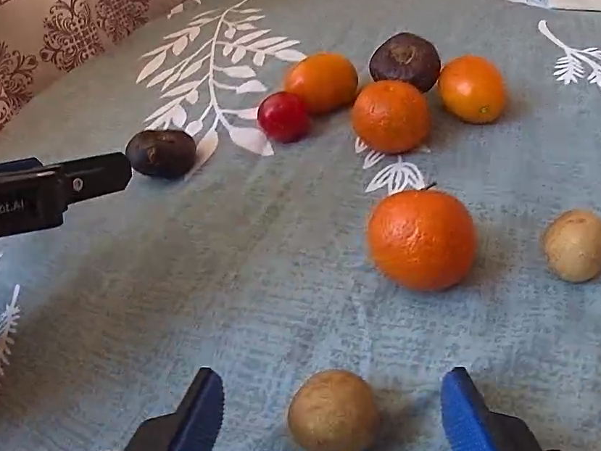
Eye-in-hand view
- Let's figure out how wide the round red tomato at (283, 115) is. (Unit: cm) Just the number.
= 2.7
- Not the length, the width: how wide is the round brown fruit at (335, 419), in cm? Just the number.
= 2.5
